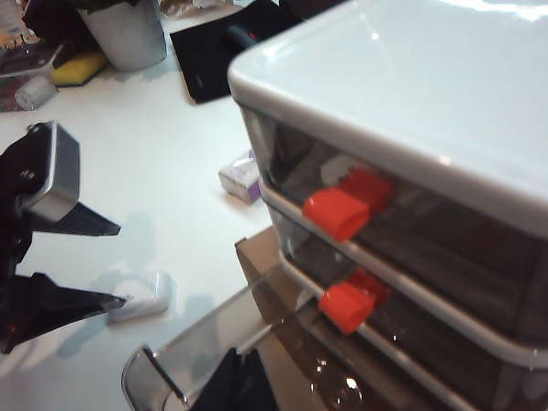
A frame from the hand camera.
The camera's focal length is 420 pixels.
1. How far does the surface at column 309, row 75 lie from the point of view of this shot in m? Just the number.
0.135
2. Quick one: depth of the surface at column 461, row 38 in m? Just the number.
0.135
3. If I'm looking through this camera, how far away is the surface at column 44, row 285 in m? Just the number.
0.302
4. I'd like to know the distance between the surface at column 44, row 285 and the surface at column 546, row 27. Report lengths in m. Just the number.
0.323
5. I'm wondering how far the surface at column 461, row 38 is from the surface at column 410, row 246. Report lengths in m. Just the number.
0.070
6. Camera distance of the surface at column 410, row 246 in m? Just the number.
0.123
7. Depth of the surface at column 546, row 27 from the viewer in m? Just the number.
0.130
